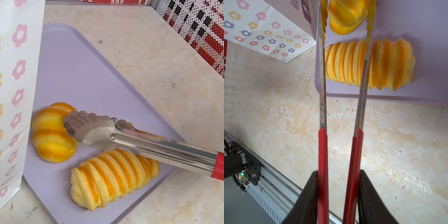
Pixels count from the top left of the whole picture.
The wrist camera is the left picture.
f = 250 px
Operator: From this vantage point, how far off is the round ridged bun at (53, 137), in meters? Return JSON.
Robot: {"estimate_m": 0.337}
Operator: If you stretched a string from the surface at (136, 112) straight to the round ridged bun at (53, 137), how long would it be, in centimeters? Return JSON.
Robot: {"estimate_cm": 18.7}
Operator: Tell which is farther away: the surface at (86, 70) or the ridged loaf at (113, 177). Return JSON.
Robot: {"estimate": "surface at (86, 70)"}
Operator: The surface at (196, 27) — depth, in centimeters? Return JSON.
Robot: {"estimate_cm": 80.1}
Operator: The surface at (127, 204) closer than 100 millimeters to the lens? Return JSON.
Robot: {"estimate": false}
